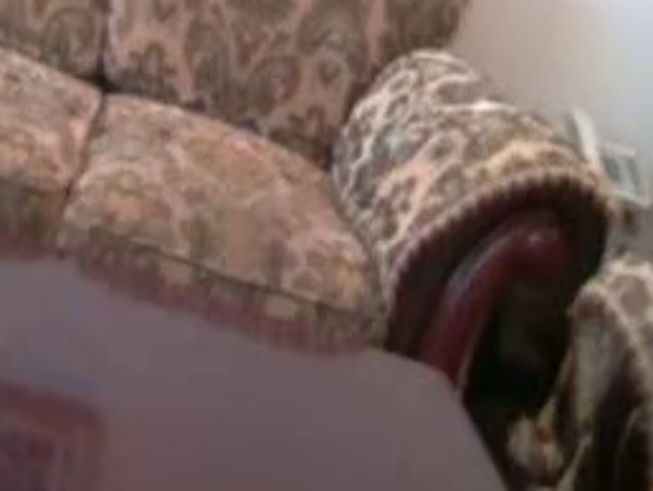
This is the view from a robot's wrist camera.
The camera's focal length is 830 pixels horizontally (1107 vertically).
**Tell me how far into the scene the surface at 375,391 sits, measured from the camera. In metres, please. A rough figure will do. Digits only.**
0.9

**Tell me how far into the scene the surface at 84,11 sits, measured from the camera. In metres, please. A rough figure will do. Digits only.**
1.7

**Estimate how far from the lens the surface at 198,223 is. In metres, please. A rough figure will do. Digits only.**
1.3

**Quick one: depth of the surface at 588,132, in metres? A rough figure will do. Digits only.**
2.2

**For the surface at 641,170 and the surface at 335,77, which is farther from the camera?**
surface at 641,170

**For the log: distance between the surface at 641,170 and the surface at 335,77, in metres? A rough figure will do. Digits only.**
1.0

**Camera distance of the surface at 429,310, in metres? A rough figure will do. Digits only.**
1.4

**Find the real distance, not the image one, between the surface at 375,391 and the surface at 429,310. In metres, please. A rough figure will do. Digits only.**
0.5

